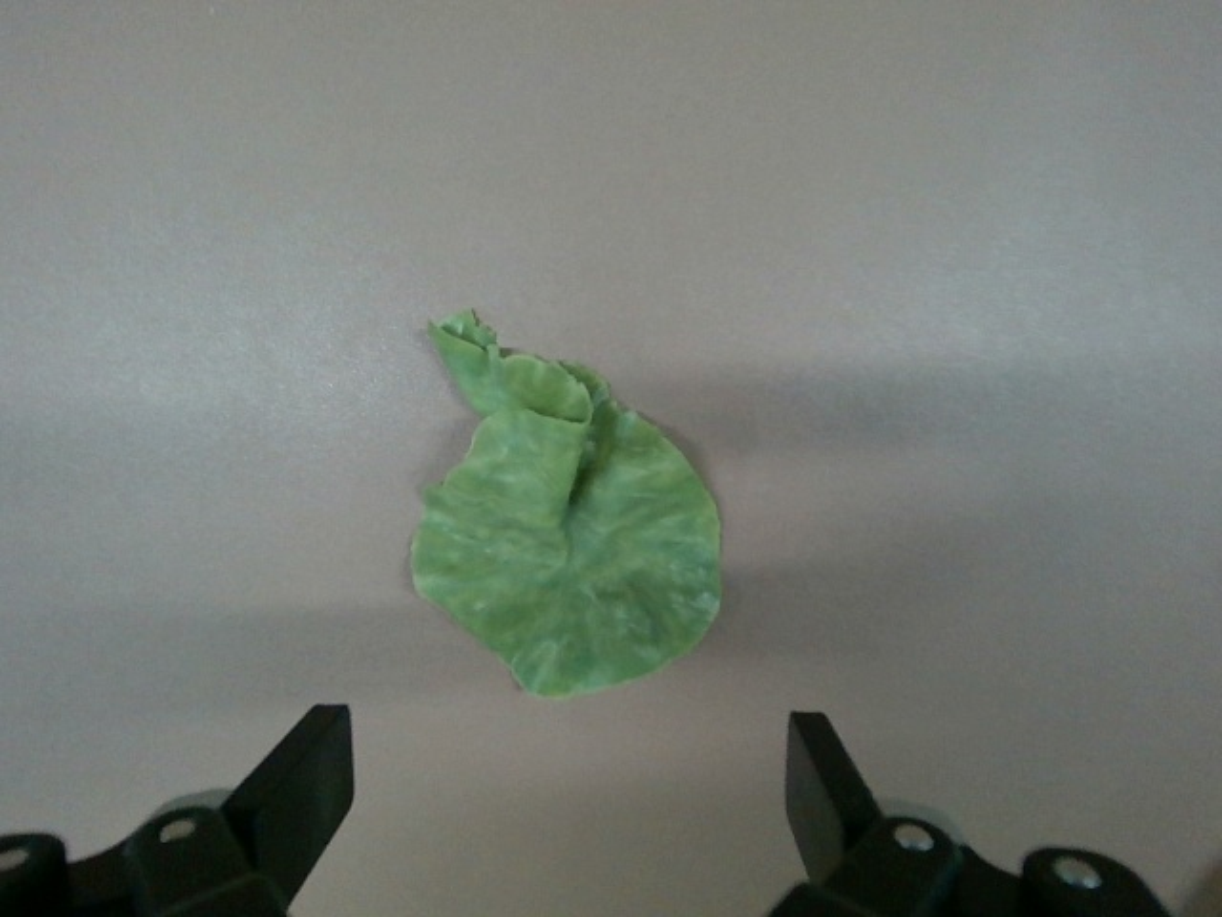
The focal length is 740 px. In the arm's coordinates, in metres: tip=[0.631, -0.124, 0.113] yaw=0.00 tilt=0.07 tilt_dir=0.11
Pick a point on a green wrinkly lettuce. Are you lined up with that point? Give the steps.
Green wrinkly lettuce: pixel (569, 539)
Where the gripper would land: (568, 608)
Offset right in the image ≈ 0.001 m
Offset up in the image ≈ 0.027 m
Image right, in the arm's axes = (cos(yaw), sin(yaw)) = (cos(0.00), sin(0.00)) = (1.000, 0.000)
Image up, in the arm's axes = (-sin(yaw), cos(yaw)) = (0.000, 1.000)
Move = offset right * image right + offset up * image up = 0.001 * (1.000, 0.000) + 0.027 * (0.000, 1.000) = (0.001, 0.027) m
Target = tip + move = (0.631, -0.124) + (0.001, 0.027) = (0.632, -0.097) m
Length of the move = sqrt(0.001^2 + 0.027^2) = 0.027 m
Lined up (within 0.02 m)? 0.027 >= 0.02, so no
